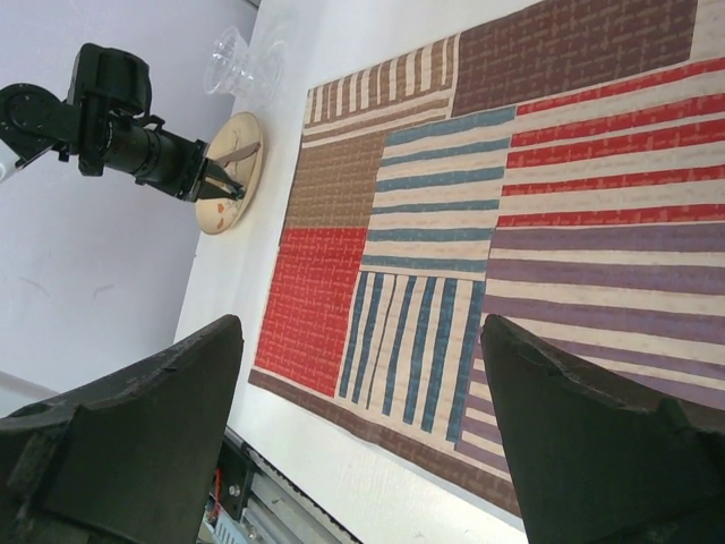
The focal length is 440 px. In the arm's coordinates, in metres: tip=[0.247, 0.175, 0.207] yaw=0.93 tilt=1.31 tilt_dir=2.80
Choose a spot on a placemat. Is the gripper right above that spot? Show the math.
Placemat: pixel (522, 169)
Going straight down, the gripper lands at: (589, 357)
Gap right in the image ~ -0.031 m
Gap up in the image ~ 0.145 m
Image right, in the arm's axes = (cos(yaw), sin(yaw)) = (cos(0.93), sin(0.93)) = (0.598, 0.802)
Image up, in the arm's axes = (-sin(yaw), cos(yaw)) = (-0.802, 0.598)
Move = gap right * image right + gap up * image up = -0.031 * (0.598, 0.802) + 0.145 * (-0.802, 0.598) = (-0.135, 0.062) m
Goal = tip + move = (0.247, 0.175) + (-0.135, 0.062) = (0.112, 0.237) m
Length of the move = sqrt((-0.135)**2 + 0.062**2) = 0.149 m
Lined up (within 0.02 m)? 0.149 >= 0.02, so no
